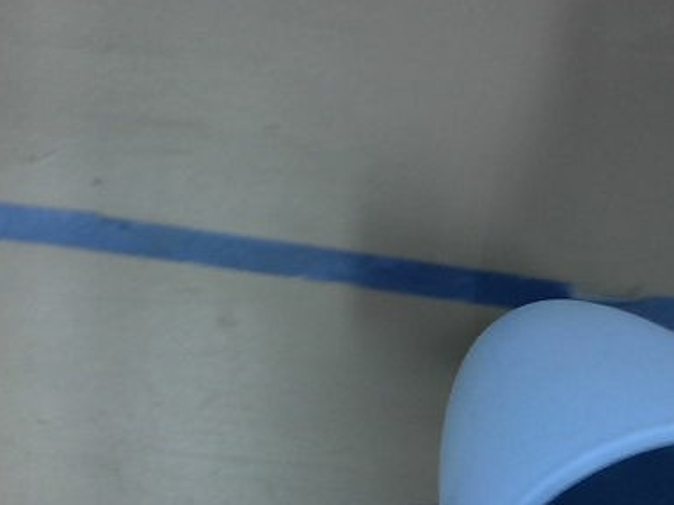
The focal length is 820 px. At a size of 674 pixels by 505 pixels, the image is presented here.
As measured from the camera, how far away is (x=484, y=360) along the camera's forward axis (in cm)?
20.4

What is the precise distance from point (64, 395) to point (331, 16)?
0.432ft

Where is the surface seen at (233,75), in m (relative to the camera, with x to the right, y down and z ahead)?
(-0.027, -0.046, 0.219)

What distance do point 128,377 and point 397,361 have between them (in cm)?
7.8

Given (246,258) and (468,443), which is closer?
(468,443)

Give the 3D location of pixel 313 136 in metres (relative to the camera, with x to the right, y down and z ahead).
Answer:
(-0.006, -0.031, 0.221)

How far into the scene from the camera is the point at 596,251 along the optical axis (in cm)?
22.4

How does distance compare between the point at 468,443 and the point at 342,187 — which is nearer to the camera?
the point at 468,443

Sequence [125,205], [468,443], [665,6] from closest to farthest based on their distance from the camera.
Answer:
[468,443]
[665,6]
[125,205]

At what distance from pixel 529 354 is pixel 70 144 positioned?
0.436ft

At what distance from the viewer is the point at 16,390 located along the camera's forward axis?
244 mm

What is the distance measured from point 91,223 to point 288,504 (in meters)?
0.100

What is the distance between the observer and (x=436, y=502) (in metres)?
0.245

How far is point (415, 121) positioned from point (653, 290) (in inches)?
3.22

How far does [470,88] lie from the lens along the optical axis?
216 mm

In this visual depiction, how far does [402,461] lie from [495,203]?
0.267 feet

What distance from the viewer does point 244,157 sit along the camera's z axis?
224 millimetres

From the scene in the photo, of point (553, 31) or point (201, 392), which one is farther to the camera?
point (201, 392)

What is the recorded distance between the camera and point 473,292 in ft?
0.751

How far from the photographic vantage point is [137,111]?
0.223m

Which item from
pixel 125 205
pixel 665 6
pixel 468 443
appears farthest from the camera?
pixel 125 205

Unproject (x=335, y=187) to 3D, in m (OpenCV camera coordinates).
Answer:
(0.000, -0.018, 0.224)

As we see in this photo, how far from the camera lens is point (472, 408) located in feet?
0.594
